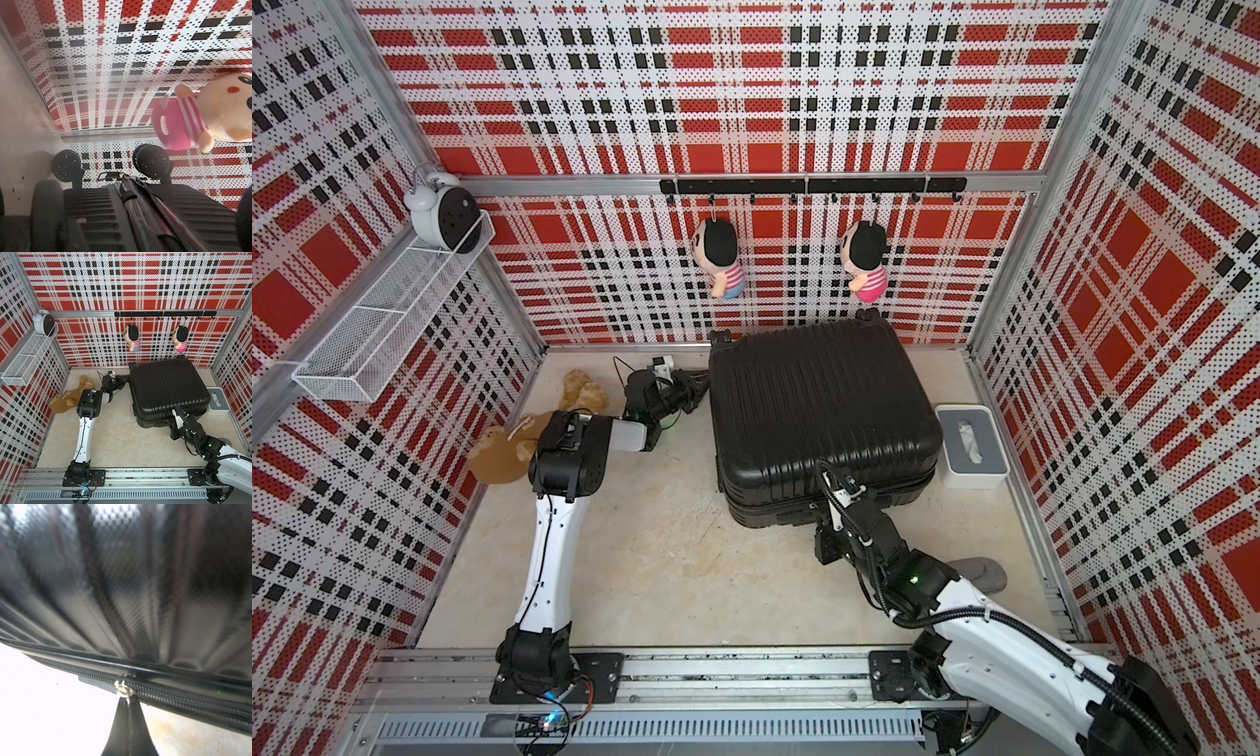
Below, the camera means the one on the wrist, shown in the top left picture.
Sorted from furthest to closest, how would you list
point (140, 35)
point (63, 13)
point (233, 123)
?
point (233, 123) → point (140, 35) → point (63, 13)

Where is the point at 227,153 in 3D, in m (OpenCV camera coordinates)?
(0.269, 0.066, 0.851)

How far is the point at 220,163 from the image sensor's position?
84.6 cm

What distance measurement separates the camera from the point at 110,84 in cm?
48.6

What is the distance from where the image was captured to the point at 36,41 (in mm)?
309

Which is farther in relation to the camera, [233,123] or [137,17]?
[233,123]

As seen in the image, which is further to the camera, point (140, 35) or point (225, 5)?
point (140, 35)

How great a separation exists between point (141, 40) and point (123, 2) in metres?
0.085

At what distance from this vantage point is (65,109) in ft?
1.901

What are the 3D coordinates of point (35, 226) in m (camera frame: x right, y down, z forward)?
(-0.031, 0.033, 0.085)

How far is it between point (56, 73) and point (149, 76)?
170 millimetres

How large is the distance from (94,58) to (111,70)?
0.171 ft

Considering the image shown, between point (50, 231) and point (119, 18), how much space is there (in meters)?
0.272

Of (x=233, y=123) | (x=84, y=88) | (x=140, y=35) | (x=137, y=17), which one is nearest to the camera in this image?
(x=137, y=17)

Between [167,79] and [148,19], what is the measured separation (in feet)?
0.623

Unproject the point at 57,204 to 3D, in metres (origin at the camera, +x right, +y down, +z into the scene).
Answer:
(-0.026, 0.028, 0.093)

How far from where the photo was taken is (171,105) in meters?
0.473

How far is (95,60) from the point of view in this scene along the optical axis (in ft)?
1.284

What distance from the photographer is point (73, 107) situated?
576 millimetres

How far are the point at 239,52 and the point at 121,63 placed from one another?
167 millimetres

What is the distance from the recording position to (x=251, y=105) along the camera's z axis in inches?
17.08

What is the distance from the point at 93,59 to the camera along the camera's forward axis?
38.7 cm

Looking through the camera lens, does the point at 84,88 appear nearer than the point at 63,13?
No
